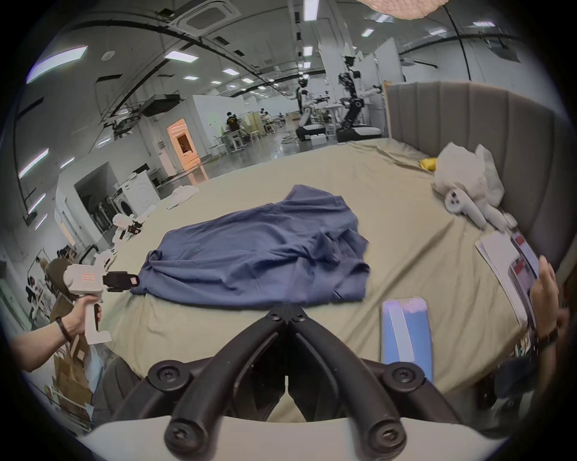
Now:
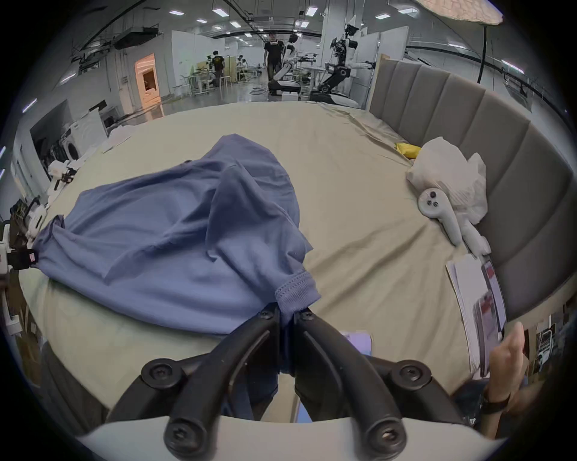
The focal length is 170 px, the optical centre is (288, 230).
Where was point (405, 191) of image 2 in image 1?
[434, 199]
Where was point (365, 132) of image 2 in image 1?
[393, 160]
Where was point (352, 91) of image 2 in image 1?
[372, 118]
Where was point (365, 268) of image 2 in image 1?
[411, 258]
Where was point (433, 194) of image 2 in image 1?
[453, 194]
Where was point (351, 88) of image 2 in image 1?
[370, 116]
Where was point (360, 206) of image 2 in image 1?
[400, 219]
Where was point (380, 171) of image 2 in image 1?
[411, 189]
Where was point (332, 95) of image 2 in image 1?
[355, 129]
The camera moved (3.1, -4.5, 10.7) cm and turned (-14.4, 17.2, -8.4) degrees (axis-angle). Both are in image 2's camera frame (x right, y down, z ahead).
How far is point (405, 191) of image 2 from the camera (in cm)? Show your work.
Match in image 1: (434, 199)
Lens distortion: too large to triangulate
Depth: about 30.9 cm
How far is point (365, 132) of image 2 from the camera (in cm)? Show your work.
Match in image 1: (393, 160)
Lens distortion: too large to triangulate
Depth: about 48.8 cm
